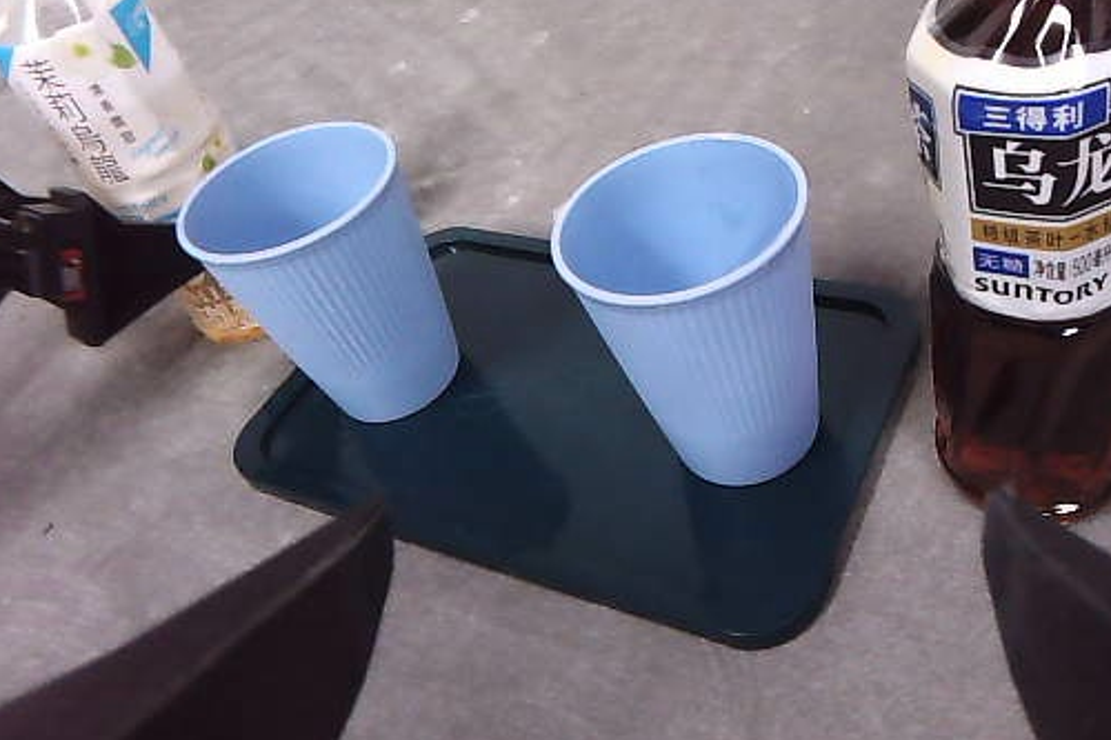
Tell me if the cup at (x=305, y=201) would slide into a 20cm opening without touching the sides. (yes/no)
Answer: yes
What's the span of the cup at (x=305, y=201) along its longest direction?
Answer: 12.2cm
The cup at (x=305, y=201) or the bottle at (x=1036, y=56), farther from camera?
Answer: the cup
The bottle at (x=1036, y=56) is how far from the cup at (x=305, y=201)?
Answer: 30.6cm
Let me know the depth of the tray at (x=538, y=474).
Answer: 38.8cm
